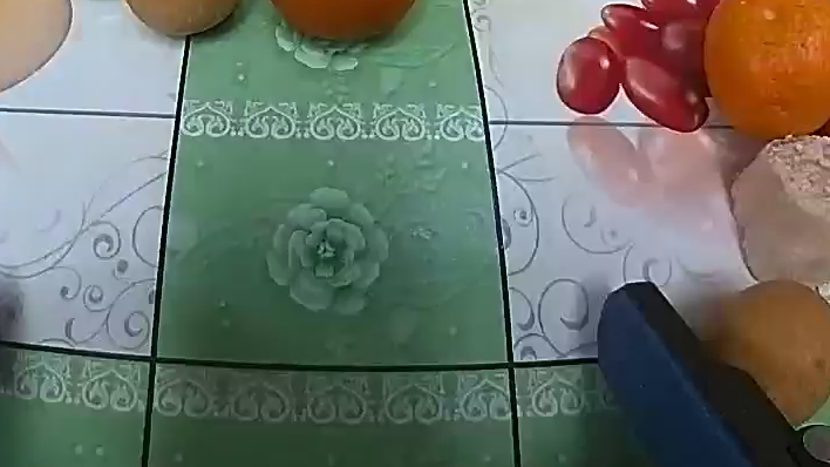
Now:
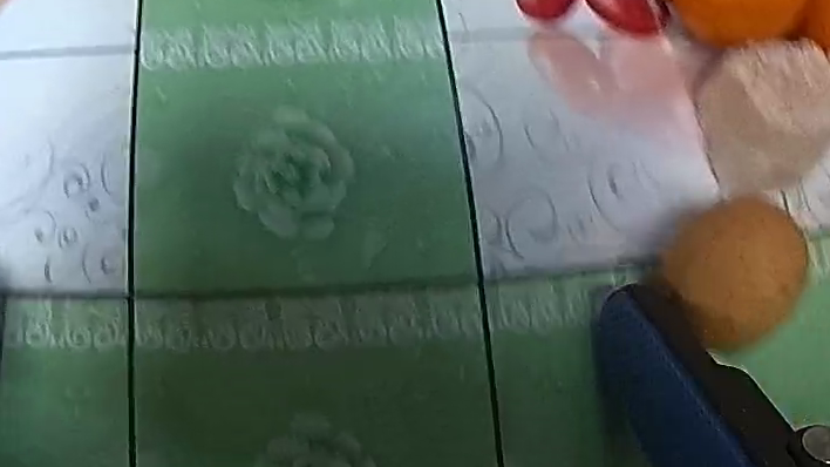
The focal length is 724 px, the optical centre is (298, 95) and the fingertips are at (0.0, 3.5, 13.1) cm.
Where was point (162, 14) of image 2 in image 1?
[205, 84]
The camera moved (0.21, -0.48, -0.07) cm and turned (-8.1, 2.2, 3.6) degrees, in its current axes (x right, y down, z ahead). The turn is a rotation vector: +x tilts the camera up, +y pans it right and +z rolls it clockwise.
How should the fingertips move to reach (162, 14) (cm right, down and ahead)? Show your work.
Match in image 1: (205, 84)
Lens distortion: small
Without the rotation = (205, 84) rotated by (8.1, -2.2, -3.6) degrees = (172, -13)
Disparity in y = -13 − 14 = -27 px
Pixels from centre = -13 − 95 = -108 px
Depth = (focal length × move down − pixels from centre × move ahead) / disparity = (724 × (-0.48) − (-108) × (-0.07)) / (-27) = (-347.52 − 7.56) / (-27) = -355.08 / (-27) = 13.2 cm
Right of the camera = (x − centre x) × depth / focal length = (162 − 298) × 13.2 / 724 = -2.5 cm
Down from the camera = (y − centre y) × depth / focal length = (14 − 95) × 13.2 / 724 = -1.5 cm
Offset = (right, down, depth) − fingertips = (-2.5, -1.5, 13.2) − (0.0, 3.5, 13.1) = (-2.5, -5.0, 0.1) cm
Is that point where the fingertips would close? no
